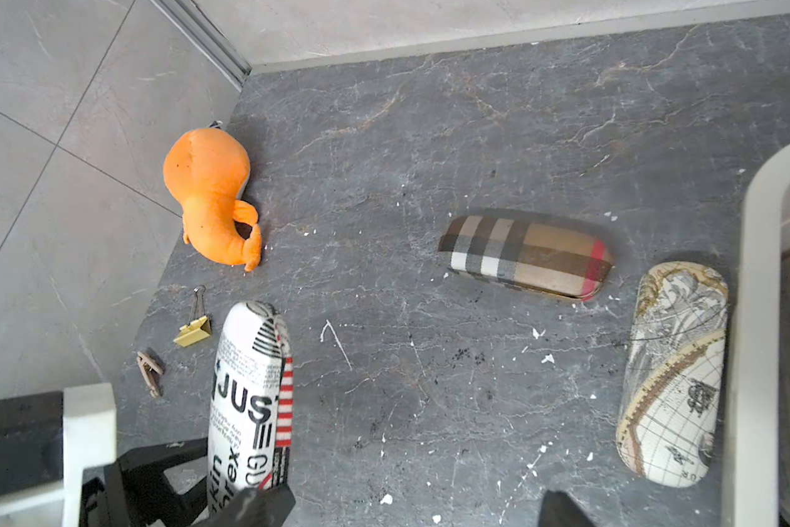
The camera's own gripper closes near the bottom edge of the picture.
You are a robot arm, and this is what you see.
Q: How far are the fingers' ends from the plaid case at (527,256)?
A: Around 31.7 centimeters
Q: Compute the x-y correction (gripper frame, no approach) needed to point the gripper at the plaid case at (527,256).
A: Right 10.7 centimeters / down 7.5 centimeters
